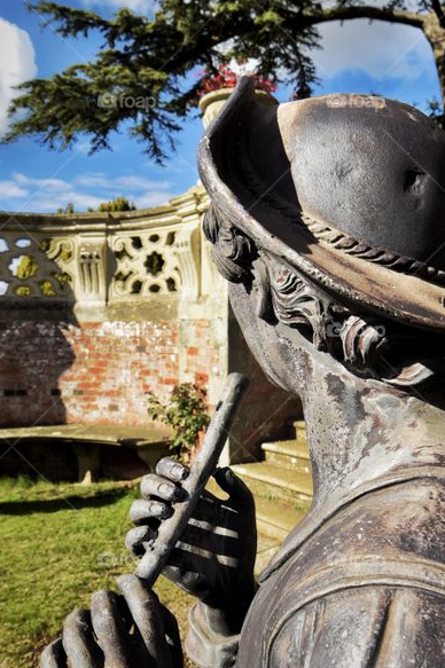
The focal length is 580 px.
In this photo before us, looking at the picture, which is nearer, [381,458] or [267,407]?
[381,458]

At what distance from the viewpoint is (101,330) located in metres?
7.97

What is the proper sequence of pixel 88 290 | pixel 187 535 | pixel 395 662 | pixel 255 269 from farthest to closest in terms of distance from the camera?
pixel 88 290 → pixel 187 535 → pixel 255 269 → pixel 395 662

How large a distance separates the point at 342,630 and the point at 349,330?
45 cm

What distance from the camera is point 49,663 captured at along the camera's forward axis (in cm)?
119

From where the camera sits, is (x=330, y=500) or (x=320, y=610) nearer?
(x=320, y=610)

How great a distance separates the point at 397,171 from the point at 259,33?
9098 mm

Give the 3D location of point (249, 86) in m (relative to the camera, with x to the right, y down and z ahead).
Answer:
(0.06, -0.50, 1.10)

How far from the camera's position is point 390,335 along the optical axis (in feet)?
3.31

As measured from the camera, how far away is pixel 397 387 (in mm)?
1057

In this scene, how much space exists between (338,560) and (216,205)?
2.12ft

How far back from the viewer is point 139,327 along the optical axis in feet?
25.5

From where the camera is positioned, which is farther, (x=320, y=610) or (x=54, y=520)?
(x=54, y=520)

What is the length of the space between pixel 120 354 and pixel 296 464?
10.1ft

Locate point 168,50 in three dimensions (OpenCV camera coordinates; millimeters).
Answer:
(-877, -4664, 9081)

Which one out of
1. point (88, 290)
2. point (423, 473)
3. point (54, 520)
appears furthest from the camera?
point (88, 290)

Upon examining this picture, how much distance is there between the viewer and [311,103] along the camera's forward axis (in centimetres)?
110

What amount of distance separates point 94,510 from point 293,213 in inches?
242

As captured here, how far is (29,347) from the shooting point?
26.1 feet

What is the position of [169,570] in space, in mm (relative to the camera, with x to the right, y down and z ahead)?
(-110, 510, 1375)

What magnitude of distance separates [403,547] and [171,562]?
0.68 metres

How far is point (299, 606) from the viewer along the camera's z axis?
35.3 inches

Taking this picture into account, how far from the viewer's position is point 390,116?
104cm
